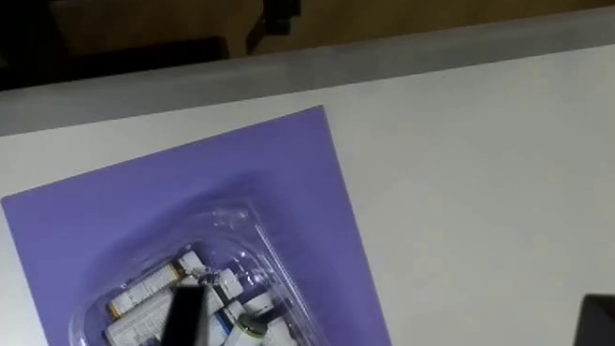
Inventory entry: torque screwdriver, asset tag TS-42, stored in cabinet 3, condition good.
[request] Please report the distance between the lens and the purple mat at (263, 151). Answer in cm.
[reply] Its depth is about 55.1 cm.
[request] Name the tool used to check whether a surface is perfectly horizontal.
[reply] a spirit level
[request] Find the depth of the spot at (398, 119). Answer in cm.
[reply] It's roughly 58.1 cm from the lens.
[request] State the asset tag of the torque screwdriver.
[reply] TS-42
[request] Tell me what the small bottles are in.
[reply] a clear plastic container
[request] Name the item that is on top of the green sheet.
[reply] The sheet is purple, not green, and a clear plastic container of small bottles is on it.
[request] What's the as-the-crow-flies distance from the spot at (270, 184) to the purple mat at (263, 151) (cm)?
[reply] About 2.8 cm, straight-line.
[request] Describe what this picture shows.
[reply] A clear plastic container holding several small bottles sits on a purple sheet on a white tabletop, with a brown floor visible beyond the table's edge.
